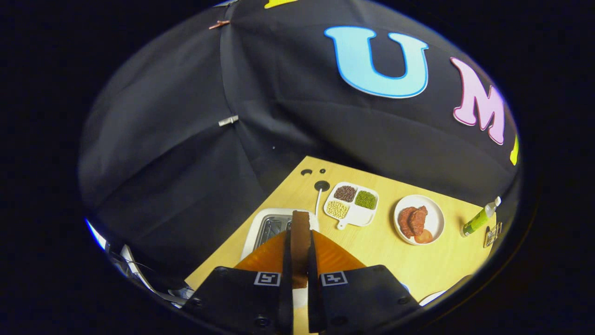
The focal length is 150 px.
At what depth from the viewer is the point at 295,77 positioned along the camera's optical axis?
0.47m

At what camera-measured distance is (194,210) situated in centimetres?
59.5

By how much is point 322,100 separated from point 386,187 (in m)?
0.44

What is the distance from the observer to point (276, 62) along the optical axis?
44.0 cm

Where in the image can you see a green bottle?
(480, 217)

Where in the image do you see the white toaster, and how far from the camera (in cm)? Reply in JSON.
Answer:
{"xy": [260, 228], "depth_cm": 24.6}

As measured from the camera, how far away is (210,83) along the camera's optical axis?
476 millimetres

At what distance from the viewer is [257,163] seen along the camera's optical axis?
0.87 metres

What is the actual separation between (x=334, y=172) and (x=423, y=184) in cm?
41.0

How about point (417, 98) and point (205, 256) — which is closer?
point (417, 98)

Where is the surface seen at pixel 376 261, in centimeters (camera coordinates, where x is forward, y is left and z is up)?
(30.4, -19.7, -26.7)

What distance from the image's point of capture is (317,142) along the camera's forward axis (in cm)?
66.3

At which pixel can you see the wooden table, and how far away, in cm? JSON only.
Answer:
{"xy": [372, 247], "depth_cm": 34.2}

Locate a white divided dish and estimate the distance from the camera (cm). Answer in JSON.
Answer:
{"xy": [351, 204], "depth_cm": 45.1}

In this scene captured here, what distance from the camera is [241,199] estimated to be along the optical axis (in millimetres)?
843

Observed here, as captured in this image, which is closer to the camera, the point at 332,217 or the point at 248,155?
the point at 332,217

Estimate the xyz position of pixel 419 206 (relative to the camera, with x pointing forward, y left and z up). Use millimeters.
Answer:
(400, -403, -131)

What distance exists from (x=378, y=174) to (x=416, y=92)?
1.378ft

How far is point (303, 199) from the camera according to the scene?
0.51 m

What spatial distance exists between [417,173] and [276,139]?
691mm

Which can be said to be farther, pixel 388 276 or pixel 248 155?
pixel 248 155

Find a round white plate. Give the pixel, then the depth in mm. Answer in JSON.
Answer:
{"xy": [419, 219], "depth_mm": 346}
